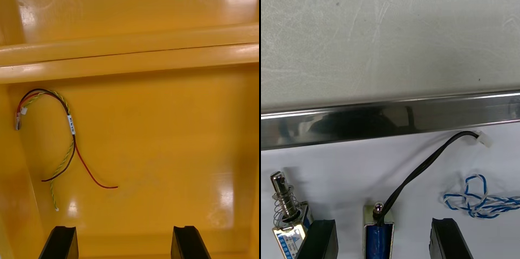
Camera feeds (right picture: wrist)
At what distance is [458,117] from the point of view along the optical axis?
10.5 centimetres

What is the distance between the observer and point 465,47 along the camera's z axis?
0.320ft

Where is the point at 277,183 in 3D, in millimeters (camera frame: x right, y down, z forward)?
(-49, 24, 91)

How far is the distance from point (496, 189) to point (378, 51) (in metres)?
0.106

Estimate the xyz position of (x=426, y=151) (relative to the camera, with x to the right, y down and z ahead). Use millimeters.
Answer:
(19, 11, 111)

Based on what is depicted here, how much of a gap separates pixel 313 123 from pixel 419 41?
0.059 meters

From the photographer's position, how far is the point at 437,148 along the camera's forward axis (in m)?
0.111

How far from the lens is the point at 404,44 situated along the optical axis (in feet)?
0.301

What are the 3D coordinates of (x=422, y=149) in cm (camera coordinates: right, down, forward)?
(1.6, 1.0, 11.0)

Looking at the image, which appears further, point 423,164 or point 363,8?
point 423,164

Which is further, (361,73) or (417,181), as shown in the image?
(417,181)

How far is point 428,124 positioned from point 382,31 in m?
0.047

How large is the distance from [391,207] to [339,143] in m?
0.048

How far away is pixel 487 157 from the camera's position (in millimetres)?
120

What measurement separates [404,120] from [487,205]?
0.081 m

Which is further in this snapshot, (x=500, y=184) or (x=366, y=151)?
(x=500, y=184)

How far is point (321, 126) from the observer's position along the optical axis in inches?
3.69

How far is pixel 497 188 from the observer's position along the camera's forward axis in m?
0.130

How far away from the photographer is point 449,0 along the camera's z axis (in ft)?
0.293

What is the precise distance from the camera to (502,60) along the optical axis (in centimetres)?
10.3

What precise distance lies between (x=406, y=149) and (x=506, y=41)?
0.231ft
